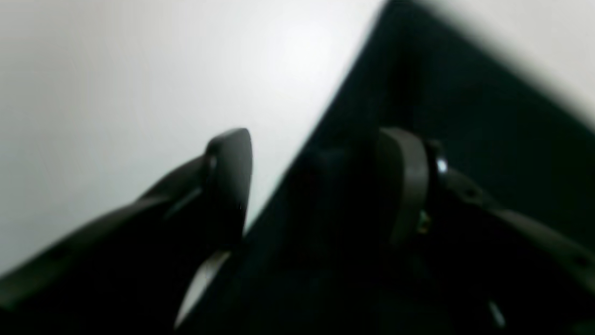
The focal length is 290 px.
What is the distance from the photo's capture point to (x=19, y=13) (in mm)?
124

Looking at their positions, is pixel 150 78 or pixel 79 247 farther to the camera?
pixel 150 78

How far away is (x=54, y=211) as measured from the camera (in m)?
0.122

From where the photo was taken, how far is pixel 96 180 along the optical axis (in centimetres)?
12.5

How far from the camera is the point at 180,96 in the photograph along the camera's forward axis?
131mm

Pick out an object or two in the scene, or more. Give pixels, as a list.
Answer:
- T-shirt (477, 103)

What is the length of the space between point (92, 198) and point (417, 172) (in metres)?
0.125

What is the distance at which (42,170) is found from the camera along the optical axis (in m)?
0.122

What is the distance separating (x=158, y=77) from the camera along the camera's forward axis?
131 mm

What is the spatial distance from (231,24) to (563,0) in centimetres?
19.2

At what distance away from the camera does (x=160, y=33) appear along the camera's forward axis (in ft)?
0.434

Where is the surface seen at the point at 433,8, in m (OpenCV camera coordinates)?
(0.073, -0.085, 0.151)

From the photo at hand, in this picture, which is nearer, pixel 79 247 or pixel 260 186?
pixel 79 247

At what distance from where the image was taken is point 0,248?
0.388 ft

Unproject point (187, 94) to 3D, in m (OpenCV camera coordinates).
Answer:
(-0.048, -0.032, 0.132)

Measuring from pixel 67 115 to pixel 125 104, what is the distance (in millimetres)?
23

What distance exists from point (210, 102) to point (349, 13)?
0.263 ft
